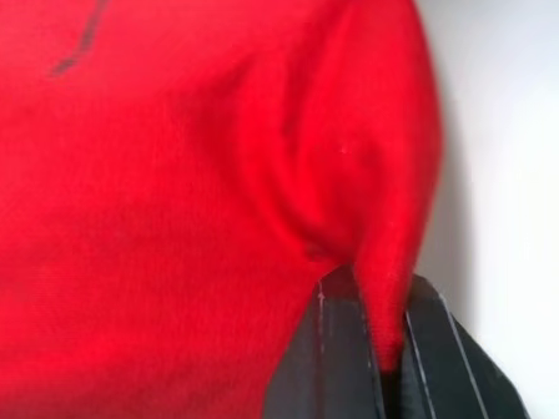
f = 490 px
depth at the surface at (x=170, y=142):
12.1 cm.
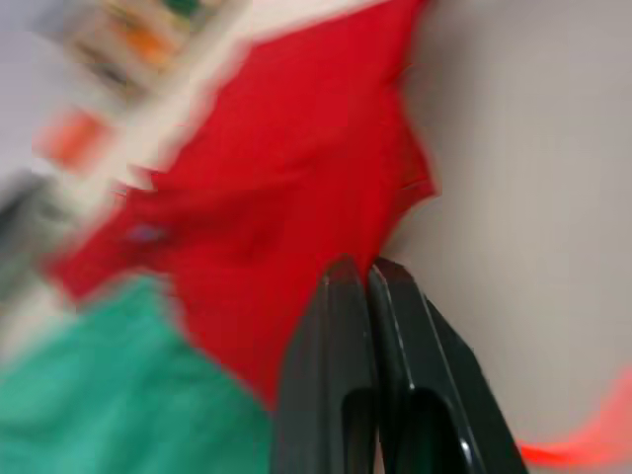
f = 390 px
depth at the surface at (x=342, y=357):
6.0 cm.
